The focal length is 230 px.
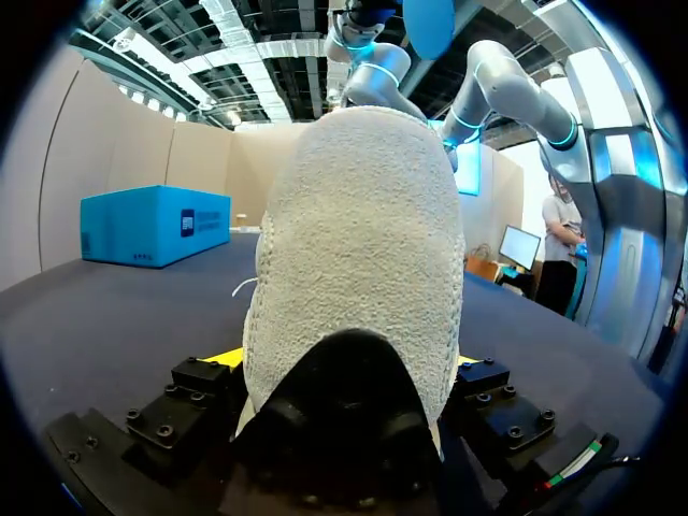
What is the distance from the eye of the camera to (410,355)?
66 millimetres

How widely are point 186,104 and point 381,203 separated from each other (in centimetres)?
706.4

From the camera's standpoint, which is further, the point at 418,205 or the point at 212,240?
the point at 212,240

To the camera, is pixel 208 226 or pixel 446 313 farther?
pixel 208 226

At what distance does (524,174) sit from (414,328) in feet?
11.362

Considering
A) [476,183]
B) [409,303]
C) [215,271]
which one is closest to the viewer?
[409,303]

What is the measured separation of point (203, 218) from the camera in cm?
45.2

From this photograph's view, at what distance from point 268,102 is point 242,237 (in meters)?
5.477

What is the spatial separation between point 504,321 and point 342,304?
255 mm

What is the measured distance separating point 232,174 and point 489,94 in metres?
2.712

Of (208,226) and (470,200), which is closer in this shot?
(208,226)

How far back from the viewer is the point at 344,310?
68mm

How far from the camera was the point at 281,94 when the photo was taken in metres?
4.214

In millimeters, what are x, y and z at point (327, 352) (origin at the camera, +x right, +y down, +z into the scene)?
(-4, 26, 62)

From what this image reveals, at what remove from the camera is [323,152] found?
0.077 meters

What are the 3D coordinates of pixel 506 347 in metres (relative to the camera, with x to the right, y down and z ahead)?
(0.154, 0.079, 0.161)

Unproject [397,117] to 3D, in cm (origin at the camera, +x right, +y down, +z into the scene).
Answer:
(2.3, -6.0, 7.9)

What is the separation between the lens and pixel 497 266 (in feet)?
4.975

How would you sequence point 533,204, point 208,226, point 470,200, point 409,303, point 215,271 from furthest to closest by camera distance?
point 533,204, point 470,200, point 208,226, point 215,271, point 409,303

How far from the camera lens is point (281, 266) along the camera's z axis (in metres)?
0.072

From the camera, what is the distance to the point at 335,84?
13.143ft

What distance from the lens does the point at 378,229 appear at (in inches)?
2.83

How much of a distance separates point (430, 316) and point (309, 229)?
49 mm
